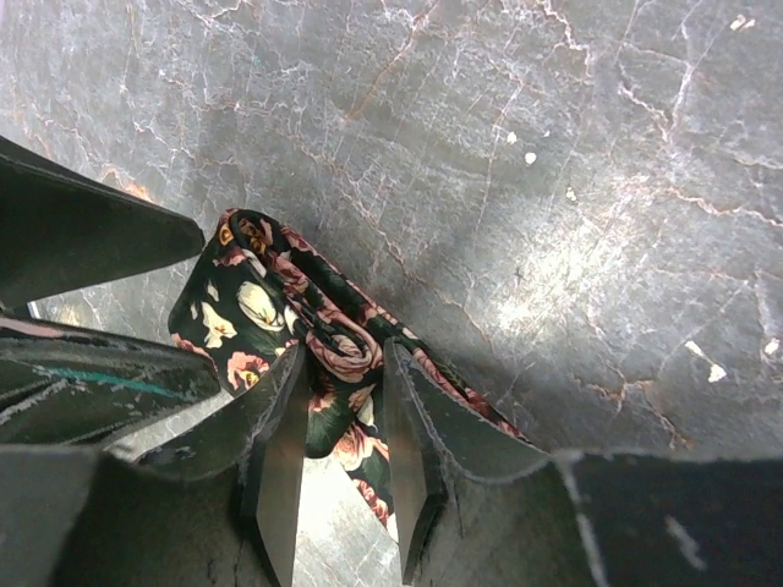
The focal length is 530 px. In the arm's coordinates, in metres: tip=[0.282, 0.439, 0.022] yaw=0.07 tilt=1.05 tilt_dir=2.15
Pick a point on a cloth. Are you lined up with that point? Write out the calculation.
Cloth: at (269, 299)
Going straight down, the gripper lands at: (346, 354)
Offset right in the image ≈ -0.016 m
Offset up in the image ≈ 0.015 m
Image right, in the arm's axes = (cos(yaw), sin(yaw)) = (cos(0.07), sin(0.07)) = (0.998, 0.070)
Image up, in the arm's axes = (-sin(yaw), cos(yaw)) = (-0.070, 0.998)
Move = offset right × image right + offset up × image up = -0.016 × (0.998, 0.070) + 0.015 × (-0.070, 0.998) = (-0.017, 0.014) m
New position = tip + move = (0.282, 0.439) + (-0.017, 0.014) = (0.265, 0.453) m
Length of the move = √((-0.017)² + 0.014²) = 0.022 m
Lined up (within 0.02 m)? 0.022 ≥ 0.02, so no
